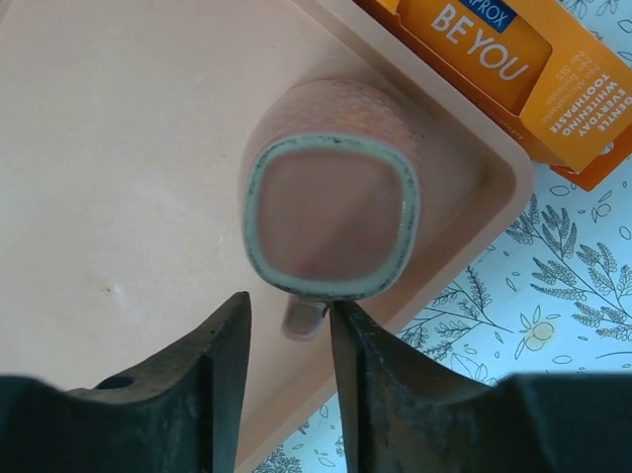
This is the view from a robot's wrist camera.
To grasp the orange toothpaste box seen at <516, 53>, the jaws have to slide right.
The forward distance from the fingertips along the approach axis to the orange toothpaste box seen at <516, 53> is 78mm.
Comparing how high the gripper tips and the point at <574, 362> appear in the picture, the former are higher.
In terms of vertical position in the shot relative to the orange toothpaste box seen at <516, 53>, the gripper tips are further down.
